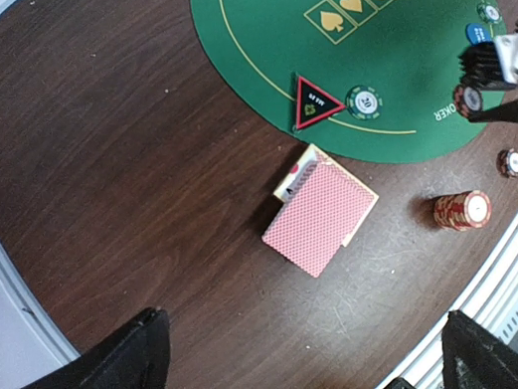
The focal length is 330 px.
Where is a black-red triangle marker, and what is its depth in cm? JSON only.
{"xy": [316, 104], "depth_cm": 35.7}
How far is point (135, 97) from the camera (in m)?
0.335
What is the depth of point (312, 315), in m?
0.328
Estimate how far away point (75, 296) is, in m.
0.285
